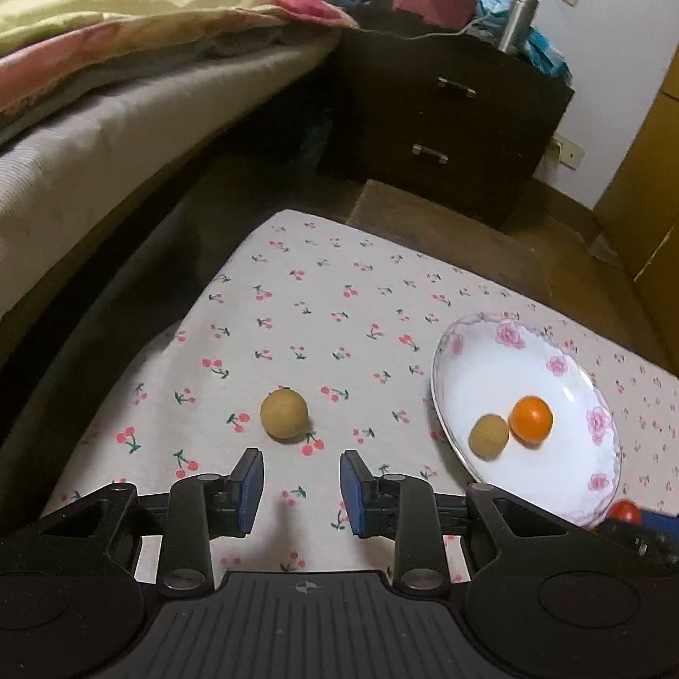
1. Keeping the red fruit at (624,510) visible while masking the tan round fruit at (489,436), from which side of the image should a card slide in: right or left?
left
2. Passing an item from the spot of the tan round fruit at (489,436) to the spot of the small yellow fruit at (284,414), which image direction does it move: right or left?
left
